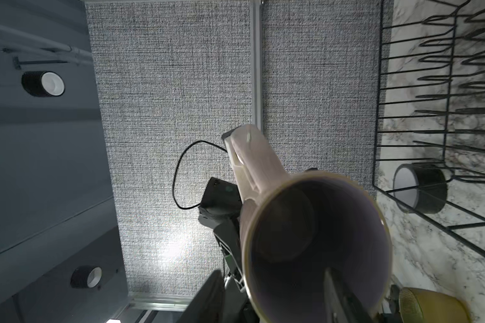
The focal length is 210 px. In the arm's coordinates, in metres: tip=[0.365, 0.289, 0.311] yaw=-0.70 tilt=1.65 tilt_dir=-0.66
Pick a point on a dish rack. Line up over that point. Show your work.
Dish rack: pixel (465, 95)
Going straight down, the gripper lands: right of the image
Gap right in the image ≈ 0.331 m (measured in the arm's xy plane; from this camera angle, the point appears left of the landing spot)
Gap up in the image ≈ -0.010 m
Image right, in the arm's axes = (cos(yaw), sin(yaw)) = (cos(-0.70), sin(-0.70)) = (0.765, -0.644)
Image up, in the arm's axes = (-sin(yaw), cos(yaw)) = (0.644, 0.765)
Move = gap right × image right + gap up × image up = 0.331 × (0.765, -0.644) + (-0.010) × (0.644, 0.765) = (0.247, -0.221) m
Goal = tip + move = (0.365, 0.289) + (0.247, -0.221) = (0.612, 0.068) m
Distance to move = √(0.247² + (-0.221)²) = 0.331 m
Lined up before moving (within 0.02 m)? 0.331 ≥ 0.02, so no
